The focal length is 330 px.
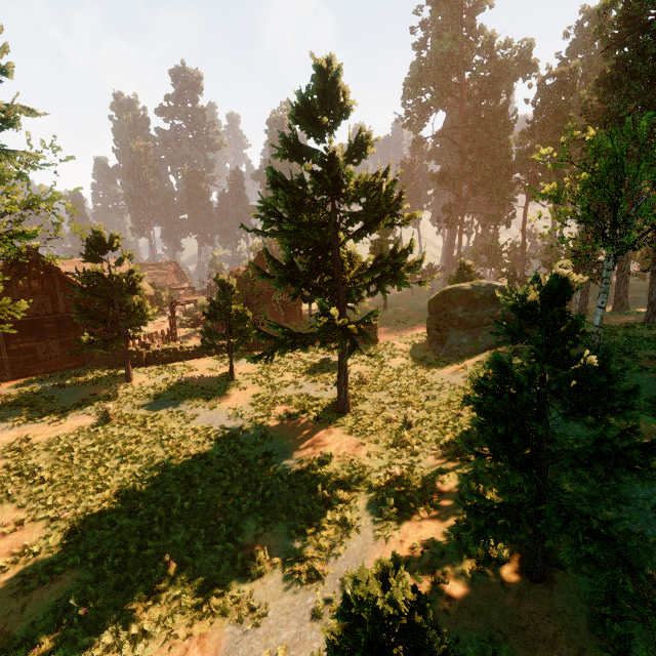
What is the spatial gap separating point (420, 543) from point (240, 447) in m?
8.08

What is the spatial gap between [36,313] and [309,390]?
18480mm

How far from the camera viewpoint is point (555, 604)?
20.2 feet

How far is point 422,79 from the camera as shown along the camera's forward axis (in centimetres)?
4781

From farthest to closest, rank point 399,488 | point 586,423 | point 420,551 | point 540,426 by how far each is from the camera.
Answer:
point 399,488, point 420,551, point 586,423, point 540,426

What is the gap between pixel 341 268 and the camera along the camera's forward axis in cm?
1404

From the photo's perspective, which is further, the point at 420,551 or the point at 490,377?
the point at 420,551

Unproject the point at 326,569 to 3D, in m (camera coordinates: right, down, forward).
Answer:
(-0.04, 5.88, 8.00)

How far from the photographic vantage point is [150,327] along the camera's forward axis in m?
37.4

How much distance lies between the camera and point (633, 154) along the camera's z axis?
2605 centimetres

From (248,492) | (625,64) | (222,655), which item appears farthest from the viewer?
(625,64)

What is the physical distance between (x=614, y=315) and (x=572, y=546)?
3213cm

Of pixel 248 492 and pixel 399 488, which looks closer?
pixel 399 488

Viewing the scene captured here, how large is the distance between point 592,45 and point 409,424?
71.2 m

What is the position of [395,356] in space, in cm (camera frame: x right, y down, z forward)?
(491, 206, 2397)

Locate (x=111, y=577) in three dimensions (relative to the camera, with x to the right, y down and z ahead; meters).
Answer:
(-5.74, 6.60, 8.68)

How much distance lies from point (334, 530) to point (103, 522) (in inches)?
286

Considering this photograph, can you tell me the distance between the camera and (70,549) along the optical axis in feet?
31.0

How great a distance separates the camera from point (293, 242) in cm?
1481

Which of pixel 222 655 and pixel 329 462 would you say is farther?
pixel 329 462

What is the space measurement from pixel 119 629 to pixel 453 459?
1002cm

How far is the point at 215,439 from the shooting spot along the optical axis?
1406cm

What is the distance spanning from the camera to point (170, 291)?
167 feet
